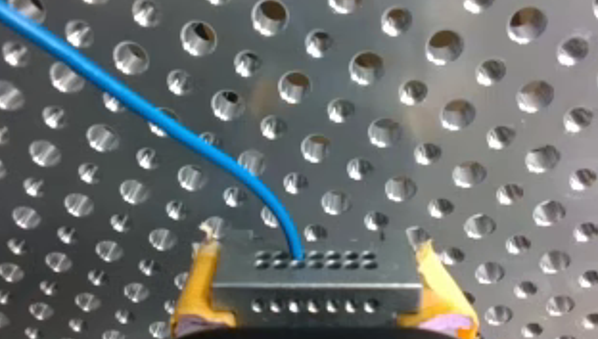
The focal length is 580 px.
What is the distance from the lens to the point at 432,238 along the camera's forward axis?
0.18 m

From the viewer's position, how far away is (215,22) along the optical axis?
0.491ft

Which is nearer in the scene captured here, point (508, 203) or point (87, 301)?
point (508, 203)

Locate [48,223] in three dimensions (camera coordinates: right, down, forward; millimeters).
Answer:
(-83, 18, 192)

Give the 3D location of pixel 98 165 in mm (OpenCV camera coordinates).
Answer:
(-61, -1, 177)

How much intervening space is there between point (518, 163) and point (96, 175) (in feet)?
0.42

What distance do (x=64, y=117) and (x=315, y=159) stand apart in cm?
7.5

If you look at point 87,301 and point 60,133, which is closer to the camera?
point 60,133

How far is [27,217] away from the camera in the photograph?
0.636 feet

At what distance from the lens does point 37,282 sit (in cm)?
20.8

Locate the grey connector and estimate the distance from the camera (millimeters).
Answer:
(317, 284), 108 millimeters

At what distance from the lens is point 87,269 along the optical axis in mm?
202

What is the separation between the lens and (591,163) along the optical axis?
16.3 centimetres

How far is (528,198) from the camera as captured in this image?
171 mm

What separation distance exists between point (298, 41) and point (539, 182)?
0.267 ft

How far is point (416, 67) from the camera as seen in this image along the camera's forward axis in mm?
152

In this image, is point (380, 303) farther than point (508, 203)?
No

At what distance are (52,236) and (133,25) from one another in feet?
0.28
